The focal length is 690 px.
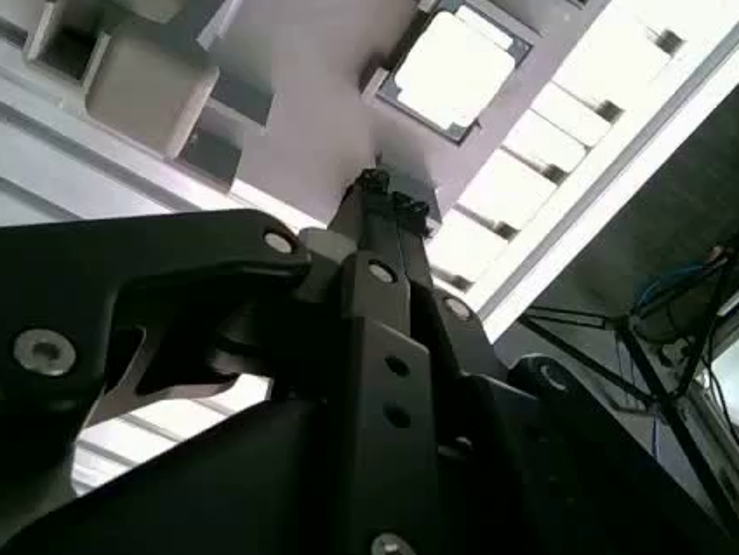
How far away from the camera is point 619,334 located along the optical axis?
1334 millimetres

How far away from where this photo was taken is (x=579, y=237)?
0.385 meters

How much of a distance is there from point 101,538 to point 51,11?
0.872 ft

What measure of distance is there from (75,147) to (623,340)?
1.178m

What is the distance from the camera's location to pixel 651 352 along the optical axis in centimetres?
146.7

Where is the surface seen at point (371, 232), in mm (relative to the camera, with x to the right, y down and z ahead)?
(0, -10, 154)

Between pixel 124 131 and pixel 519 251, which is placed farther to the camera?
pixel 519 251

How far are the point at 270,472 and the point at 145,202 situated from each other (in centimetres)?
31.2

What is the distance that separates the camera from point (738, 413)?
1.458 meters

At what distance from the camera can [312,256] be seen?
129 millimetres

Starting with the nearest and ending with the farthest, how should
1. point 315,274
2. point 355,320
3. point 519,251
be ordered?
point 355,320, point 315,274, point 519,251

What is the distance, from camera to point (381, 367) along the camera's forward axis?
3.63 inches

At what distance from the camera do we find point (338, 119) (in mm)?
335

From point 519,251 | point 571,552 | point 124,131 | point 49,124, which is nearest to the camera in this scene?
point 571,552

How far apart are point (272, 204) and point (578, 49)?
0.168m

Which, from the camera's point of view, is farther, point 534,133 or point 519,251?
point 519,251

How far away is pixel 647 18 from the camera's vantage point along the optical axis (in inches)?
12.69

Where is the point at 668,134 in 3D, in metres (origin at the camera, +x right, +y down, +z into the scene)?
(0.149, -0.071, 0.353)

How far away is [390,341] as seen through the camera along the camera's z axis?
3.90 inches

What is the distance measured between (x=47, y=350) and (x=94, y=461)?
0.440m

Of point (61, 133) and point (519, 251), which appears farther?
point (519, 251)

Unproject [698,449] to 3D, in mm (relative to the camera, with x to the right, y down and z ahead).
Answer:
(492, 258, 1065)
